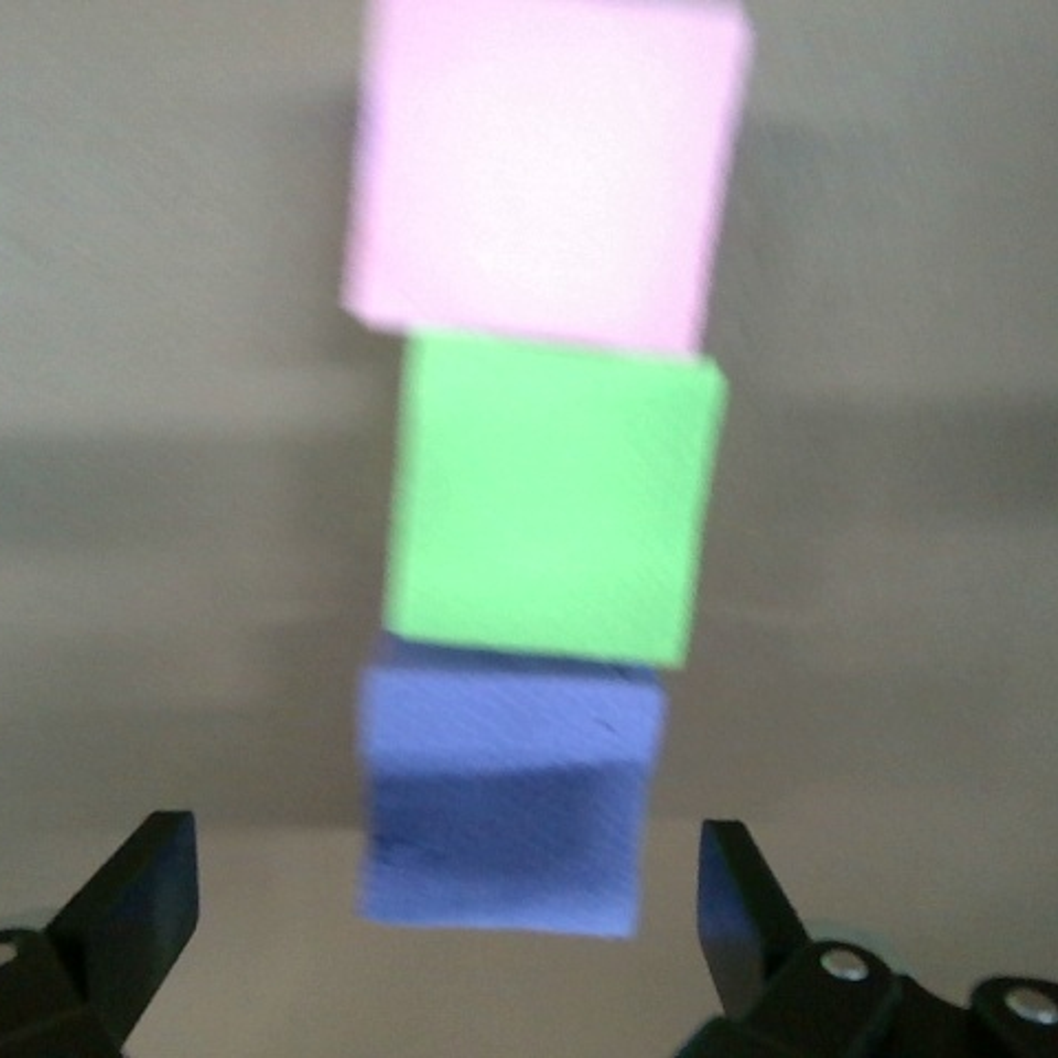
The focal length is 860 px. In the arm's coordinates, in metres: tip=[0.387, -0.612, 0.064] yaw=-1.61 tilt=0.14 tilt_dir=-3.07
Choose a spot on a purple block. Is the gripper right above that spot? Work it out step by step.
Purple block: at (508, 805)
Going straight down, the gripper lands at: (449, 852)
Gap right in the picture ≈ 0.012 m
Gap up in the picture ≈ 0.009 m
Picture right, in the arm's axes = (cos(yaw), sin(yaw)) = (cos(-1.61), sin(-1.61)) = (-0.039, -0.999)
Picture up, in the arm's axes = (-sin(yaw), cos(yaw)) = (0.999, -0.039)
Move = gap right × picture right + gap up × picture up = 0.012 × (-0.039, -0.999) + 0.009 × (0.999, -0.039) = (0.009, -0.012) m
Target = tip + move = (0.387, -0.612) + (0.009, -0.012) = (0.396, -0.624) m
Distance to move = √(0.009² + (-0.012)²) = 0.015 m
Lined up (within 0.02 m)? 0.015 < 0.02, so yes
